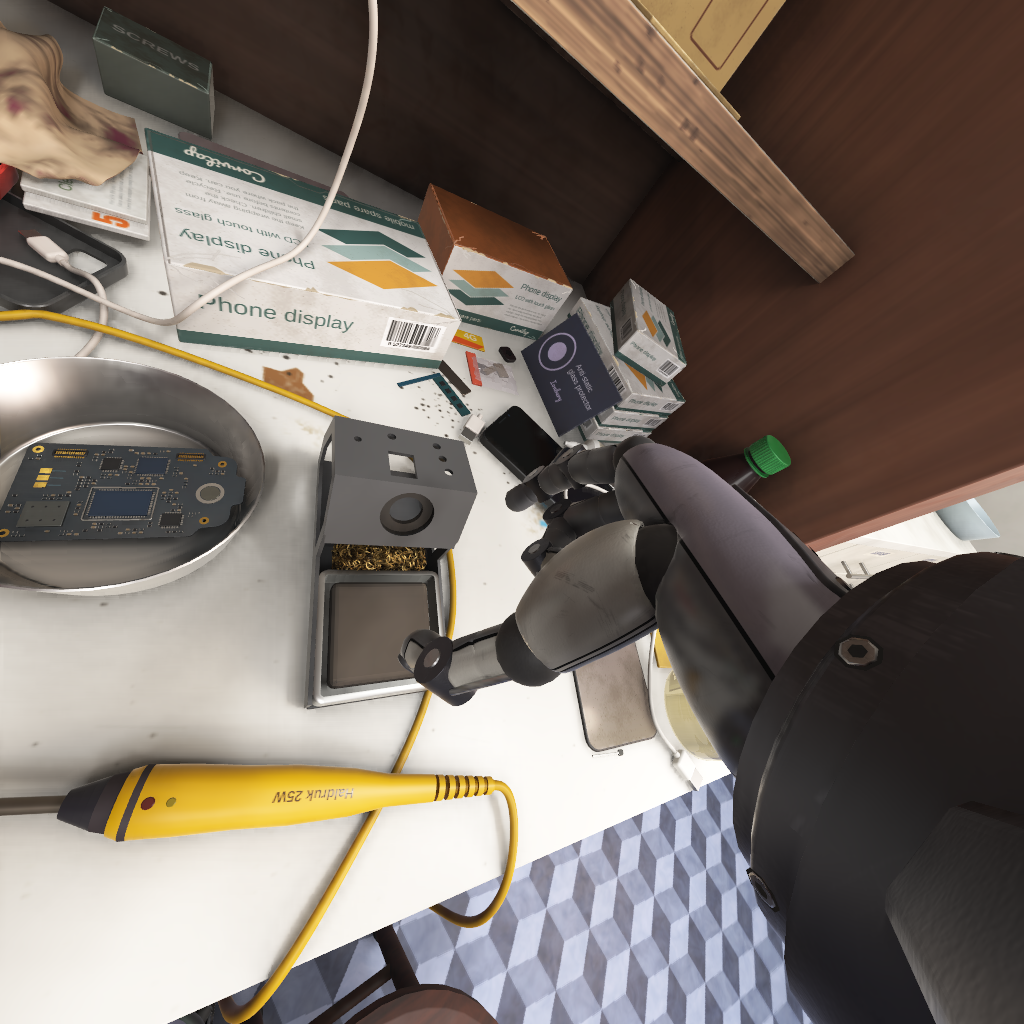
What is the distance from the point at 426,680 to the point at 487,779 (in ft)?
0.503

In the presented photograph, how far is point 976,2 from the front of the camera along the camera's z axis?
0.918 ft

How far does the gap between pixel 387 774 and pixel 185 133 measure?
0.522m

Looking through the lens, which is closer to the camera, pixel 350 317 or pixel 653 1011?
pixel 350 317

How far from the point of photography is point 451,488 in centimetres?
21.0

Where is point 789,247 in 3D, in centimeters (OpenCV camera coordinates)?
(22.3, -21.3, 31.1)

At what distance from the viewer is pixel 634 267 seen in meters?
0.545

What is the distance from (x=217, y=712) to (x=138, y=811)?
4.4 centimetres

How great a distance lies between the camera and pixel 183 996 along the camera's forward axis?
0.144m

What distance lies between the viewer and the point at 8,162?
229 mm

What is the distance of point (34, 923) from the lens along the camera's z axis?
136 millimetres

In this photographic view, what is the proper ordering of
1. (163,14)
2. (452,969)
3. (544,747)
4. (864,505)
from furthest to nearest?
(452,969) → (163,14) → (864,505) → (544,747)

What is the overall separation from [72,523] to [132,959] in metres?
0.176

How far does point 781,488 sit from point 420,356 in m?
0.350

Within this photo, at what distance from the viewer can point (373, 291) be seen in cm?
28.6

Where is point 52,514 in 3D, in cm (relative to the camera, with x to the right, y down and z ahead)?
(-21.2, 0.1, 17.8)

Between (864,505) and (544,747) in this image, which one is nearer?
(544,747)

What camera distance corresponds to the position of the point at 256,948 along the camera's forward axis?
0.518 feet

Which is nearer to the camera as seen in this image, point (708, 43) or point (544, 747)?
point (544, 747)

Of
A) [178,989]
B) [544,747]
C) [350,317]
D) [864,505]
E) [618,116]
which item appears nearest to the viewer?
[178,989]

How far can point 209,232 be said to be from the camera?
0.774ft

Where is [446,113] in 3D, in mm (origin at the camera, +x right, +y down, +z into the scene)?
(-73, -446, 434)

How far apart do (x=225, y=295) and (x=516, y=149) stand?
427mm
